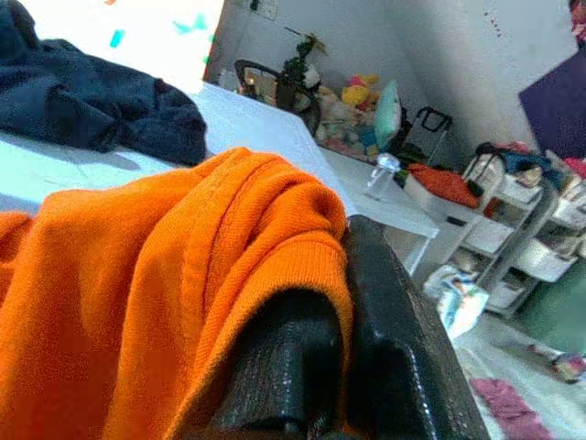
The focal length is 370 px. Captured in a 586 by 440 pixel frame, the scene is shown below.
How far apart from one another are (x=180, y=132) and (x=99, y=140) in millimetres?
93

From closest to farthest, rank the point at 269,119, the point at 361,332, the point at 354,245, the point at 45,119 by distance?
the point at 361,332, the point at 354,245, the point at 45,119, the point at 269,119

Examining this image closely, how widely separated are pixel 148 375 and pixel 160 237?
30 millimetres

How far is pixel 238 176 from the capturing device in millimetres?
82

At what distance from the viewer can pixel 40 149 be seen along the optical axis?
35.0 centimetres

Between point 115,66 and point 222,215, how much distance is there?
18.86 inches

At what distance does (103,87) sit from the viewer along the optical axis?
423 millimetres

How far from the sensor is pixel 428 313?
6.4 cm

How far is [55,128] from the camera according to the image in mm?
352

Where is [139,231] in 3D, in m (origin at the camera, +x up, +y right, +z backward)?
(-0.004, -0.037, -0.090)

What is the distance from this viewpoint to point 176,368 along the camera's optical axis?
0.257 feet

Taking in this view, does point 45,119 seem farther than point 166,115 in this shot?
No

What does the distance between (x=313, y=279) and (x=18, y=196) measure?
0.31 m

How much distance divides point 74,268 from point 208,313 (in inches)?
1.65

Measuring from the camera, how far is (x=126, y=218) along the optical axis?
0.09 m

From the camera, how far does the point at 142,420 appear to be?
8.1 centimetres

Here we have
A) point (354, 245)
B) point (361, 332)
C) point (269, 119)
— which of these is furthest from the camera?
point (269, 119)

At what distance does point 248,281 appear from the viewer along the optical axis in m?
0.06

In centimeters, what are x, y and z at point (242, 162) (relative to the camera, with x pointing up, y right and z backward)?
(1.3, -1.2, -8.7)

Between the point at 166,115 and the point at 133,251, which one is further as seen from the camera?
the point at 166,115

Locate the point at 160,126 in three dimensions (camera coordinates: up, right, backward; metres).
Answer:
(0.105, -0.155, -0.437)

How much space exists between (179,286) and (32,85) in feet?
1.21
